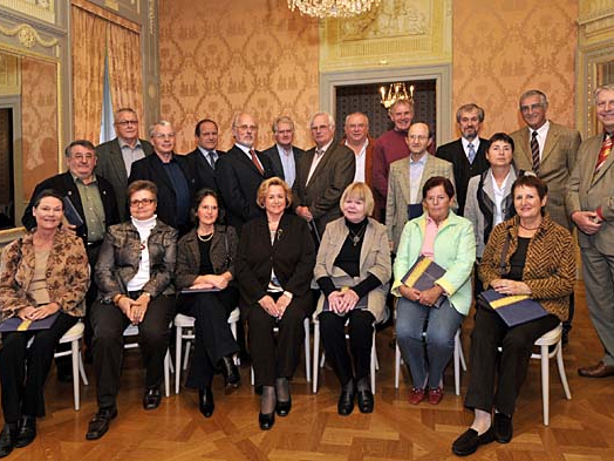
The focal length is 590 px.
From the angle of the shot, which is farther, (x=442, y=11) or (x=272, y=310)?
(x=442, y=11)

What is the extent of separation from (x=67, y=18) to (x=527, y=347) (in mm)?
4963

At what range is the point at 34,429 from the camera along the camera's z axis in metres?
2.99

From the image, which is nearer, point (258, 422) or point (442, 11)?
point (258, 422)

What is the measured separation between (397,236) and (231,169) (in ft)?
4.22

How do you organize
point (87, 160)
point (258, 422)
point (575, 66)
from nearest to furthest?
point (258, 422) → point (87, 160) → point (575, 66)

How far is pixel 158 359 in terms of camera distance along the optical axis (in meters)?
3.36

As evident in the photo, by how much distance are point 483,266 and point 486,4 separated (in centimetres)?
430

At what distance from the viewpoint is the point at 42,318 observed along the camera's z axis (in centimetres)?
320

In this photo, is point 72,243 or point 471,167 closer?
point 72,243

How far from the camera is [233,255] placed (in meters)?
3.76

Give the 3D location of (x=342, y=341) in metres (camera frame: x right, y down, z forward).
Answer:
(0.21, 0.64, 3.37)

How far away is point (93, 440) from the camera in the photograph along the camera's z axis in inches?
116

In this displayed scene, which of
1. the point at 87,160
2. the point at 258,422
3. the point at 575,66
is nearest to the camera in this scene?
the point at 258,422

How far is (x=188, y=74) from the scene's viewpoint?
7729 mm

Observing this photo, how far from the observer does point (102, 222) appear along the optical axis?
4.00 metres

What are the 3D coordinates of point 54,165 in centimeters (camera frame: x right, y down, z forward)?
(-230, -59, 537)

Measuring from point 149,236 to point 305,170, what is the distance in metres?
1.35

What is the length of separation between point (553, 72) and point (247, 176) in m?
4.09

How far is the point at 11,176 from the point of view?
4.80 meters

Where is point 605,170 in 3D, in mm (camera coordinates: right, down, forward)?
(1682, -337, 3272)

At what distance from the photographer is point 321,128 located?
4343mm

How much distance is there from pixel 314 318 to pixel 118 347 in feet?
3.69
